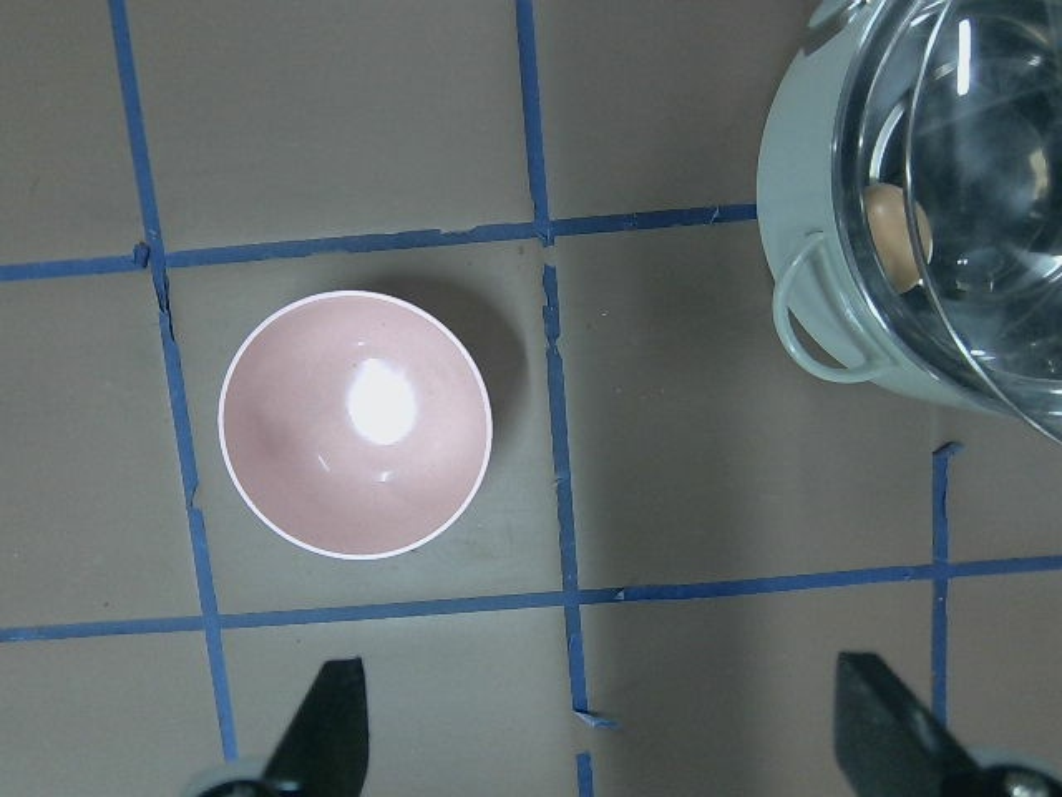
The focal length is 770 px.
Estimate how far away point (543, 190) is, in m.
0.46
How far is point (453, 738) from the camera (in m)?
0.52
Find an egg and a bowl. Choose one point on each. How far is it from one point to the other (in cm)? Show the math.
Egg: at (883, 200), depth ≈ 38.3 cm
Bowl: at (355, 430), depth ≈ 48.2 cm
Gap across the image ≈ 30.9 cm
Depth gap = 48.2 - 38.3 = 9.9 cm
Distance = √(gap across the image² + depth gap²) = √(30.9² + 9.9²) = 32.4 cm
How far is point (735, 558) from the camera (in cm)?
49.9
